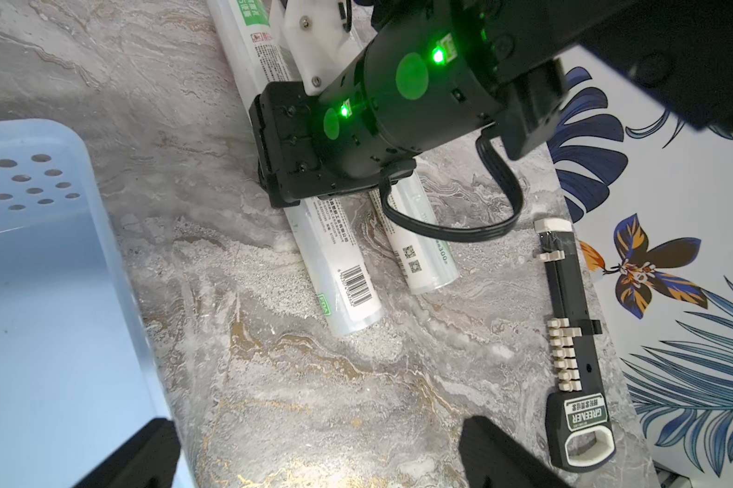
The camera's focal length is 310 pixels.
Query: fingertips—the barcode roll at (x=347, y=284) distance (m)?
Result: The separation between the fingertips and the barcode roll at (x=347, y=284) measures 0.159 metres.
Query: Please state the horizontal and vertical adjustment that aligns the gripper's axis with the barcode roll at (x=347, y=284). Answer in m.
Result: To line the gripper up with the barcode roll at (x=347, y=284) in its own frame, it should move 0.022 metres right and 0.040 metres down.
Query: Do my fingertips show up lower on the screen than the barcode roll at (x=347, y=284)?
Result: Yes.
